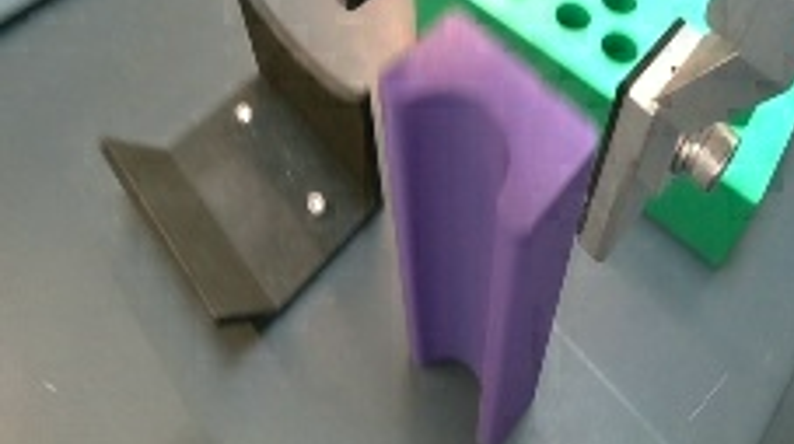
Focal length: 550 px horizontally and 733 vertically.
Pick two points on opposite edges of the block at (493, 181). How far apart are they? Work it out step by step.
Actual size ≈ 14.8 cm
Opposite edges: (482, 30), (512, 427)
Size in pixels = sqrt((512 - 482)^2 + (427 - 30)^2) = 398 px
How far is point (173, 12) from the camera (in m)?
0.409
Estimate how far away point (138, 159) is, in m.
0.311
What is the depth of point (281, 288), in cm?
29.6
